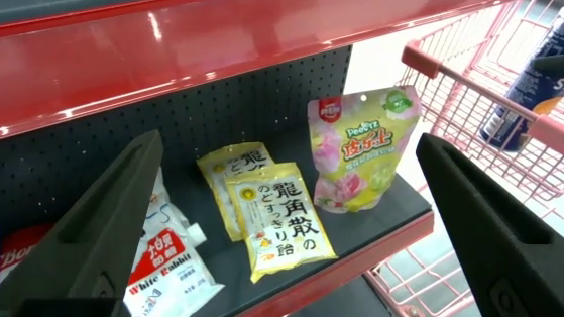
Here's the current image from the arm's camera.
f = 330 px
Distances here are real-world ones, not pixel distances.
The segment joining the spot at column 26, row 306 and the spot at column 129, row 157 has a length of 55 millimeters.
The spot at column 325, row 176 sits 515 millimeters from the camera.
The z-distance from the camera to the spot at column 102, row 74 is 136 millimeters.
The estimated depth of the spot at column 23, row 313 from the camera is 60 millimeters.
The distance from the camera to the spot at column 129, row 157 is 107 millimeters.
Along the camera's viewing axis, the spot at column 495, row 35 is 756 millimeters out.
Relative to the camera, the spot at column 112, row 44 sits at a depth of 135 millimeters.
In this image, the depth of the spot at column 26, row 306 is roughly 61 millimeters.
